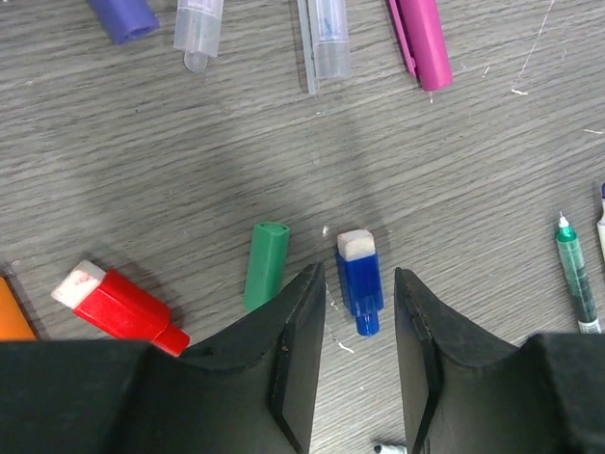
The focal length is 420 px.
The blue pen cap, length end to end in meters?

0.041 metres

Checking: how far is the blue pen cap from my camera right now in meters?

0.150 metres

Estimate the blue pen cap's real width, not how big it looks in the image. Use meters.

0.014 metres

